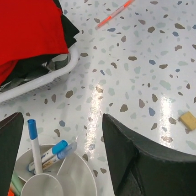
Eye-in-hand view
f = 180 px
Question: How much space is there between your fingertips and the pale green highlighter at pixel 16,184? Round it.
Answer: about 0.19 meters

